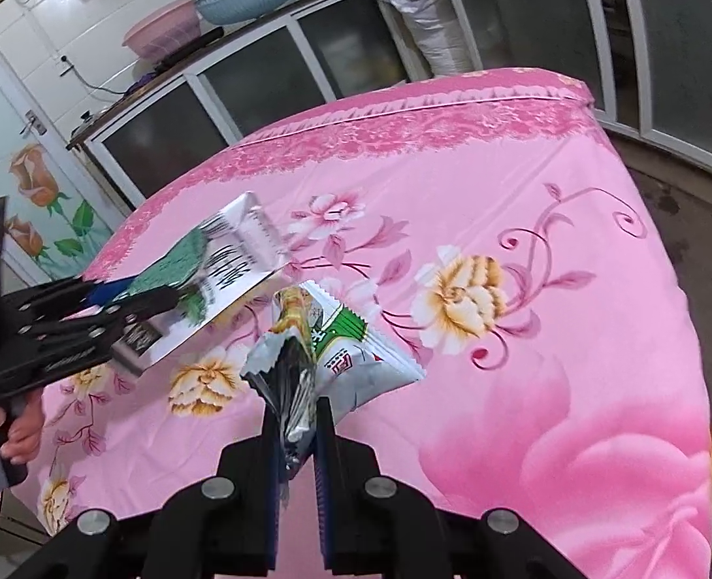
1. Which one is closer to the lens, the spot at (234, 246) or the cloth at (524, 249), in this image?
Between the spot at (234, 246) and the cloth at (524, 249), the one more in the foreground is the spot at (234, 246).
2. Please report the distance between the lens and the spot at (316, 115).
Seen from the camera, the spot at (316, 115) lies at a depth of 69.5 centimetres.
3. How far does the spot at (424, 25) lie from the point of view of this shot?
In camera coordinates, the spot at (424, 25) has a depth of 141.7 centimetres.
